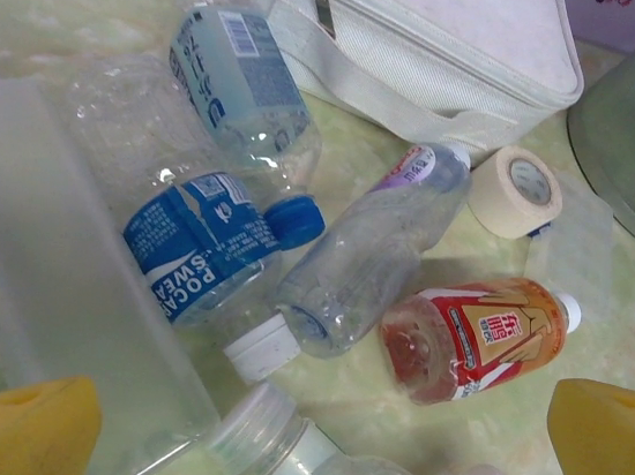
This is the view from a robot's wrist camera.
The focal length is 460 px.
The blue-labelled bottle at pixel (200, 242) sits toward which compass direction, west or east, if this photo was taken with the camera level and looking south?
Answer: east
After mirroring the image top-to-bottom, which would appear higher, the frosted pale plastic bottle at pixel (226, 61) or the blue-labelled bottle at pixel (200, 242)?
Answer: the blue-labelled bottle
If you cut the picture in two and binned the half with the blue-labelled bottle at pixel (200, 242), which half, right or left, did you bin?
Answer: left
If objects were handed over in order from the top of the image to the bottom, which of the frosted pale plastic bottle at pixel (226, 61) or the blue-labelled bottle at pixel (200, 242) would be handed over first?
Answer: the frosted pale plastic bottle
